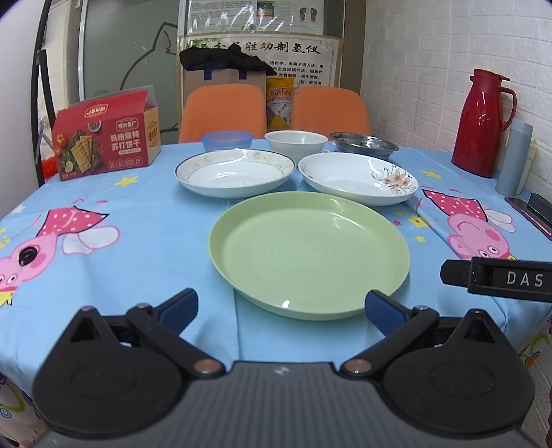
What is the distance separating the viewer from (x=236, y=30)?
1.118 meters

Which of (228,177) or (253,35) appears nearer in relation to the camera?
(228,177)

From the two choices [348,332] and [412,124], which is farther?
[412,124]

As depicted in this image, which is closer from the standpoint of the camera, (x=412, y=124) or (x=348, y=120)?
(x=412, y=124)

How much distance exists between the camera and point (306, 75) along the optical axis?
1.317m

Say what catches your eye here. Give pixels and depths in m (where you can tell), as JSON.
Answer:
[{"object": "flowered white plate", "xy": [357, 177], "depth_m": 0.415}, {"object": "gold-rimmed white plate", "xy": [235, 171], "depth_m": 0.408}, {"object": "green plate", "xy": [309, 253], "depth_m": 0.238}, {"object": "red cracker box", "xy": [107, 133], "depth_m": 0.385}, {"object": "steel bowl", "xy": [364, 145]}, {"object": "white bowl", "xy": [296, 141]}]

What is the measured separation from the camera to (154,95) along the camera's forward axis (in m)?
0.452

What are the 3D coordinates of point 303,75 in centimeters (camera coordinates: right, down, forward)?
(10.7, -90.4, 131.7)

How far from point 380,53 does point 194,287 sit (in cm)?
144.8

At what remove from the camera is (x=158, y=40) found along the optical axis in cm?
108.2

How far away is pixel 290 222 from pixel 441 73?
2.990ft

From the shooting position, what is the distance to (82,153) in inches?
15.17

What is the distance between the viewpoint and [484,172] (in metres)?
0.527

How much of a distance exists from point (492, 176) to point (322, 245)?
0.647 meters

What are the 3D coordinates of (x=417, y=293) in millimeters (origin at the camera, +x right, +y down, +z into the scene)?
(114, 55, 198)

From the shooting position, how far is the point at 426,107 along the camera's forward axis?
0.835 metres

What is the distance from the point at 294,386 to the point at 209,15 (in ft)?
5.425

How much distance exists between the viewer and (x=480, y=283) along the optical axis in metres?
0.108
